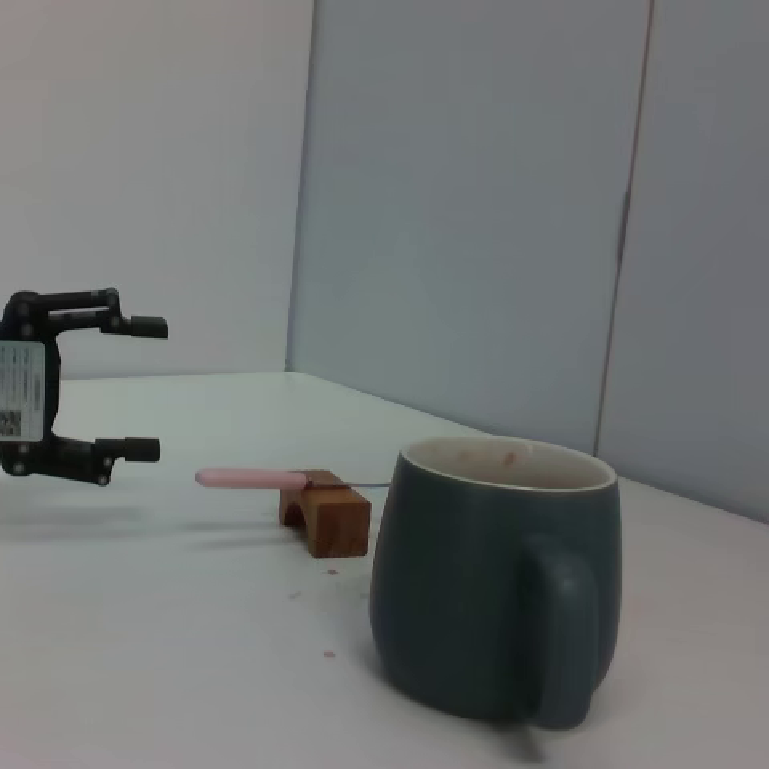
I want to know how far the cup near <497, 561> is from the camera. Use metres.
0.321 m
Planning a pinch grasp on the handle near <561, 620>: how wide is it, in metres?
0.021 m
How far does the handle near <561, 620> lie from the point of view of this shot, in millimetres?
295 mm
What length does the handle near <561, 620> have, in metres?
0.056 m
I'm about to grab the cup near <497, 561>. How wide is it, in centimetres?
8.5 cm
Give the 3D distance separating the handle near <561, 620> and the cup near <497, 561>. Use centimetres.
3.2 cm
